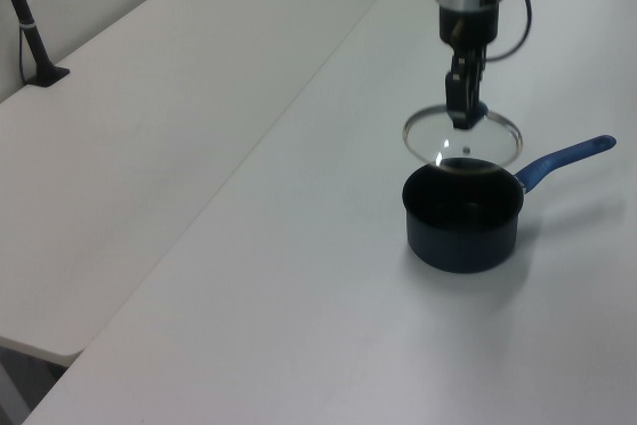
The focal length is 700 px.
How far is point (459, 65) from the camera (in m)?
0.877
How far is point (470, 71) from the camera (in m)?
0.897
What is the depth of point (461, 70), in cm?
87.3
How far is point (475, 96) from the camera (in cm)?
98.1
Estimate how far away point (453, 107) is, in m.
0.900
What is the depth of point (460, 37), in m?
0.861
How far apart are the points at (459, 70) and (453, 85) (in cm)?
2.0
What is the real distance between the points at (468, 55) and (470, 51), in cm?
0.7
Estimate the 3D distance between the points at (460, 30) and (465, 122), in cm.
13.8
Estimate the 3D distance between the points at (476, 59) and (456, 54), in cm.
3.4
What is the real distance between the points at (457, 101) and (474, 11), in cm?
11.7
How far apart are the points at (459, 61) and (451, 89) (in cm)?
3.8
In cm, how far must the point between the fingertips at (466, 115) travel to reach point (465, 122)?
3.7
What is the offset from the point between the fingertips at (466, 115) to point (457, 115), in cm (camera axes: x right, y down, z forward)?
-1.9, 0.2, -4.5
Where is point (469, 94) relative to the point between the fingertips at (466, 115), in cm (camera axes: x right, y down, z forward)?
-0.5, -2.5, -6.3
